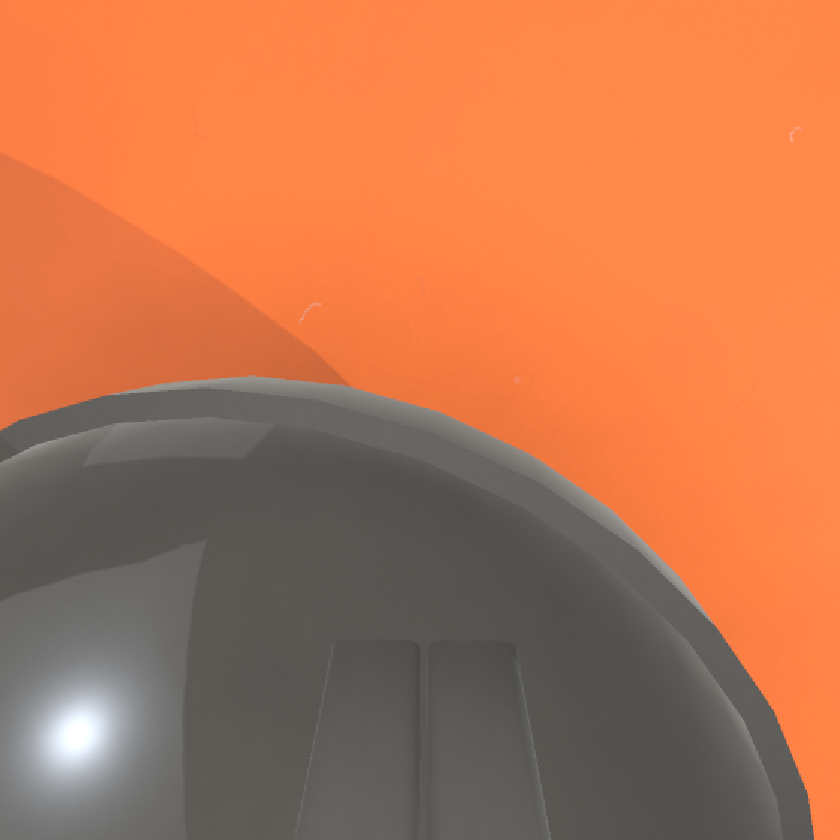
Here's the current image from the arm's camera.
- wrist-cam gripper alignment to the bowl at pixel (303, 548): 24 mm to the left / 1 mm up
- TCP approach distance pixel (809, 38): 32 mm
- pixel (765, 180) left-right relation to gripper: right
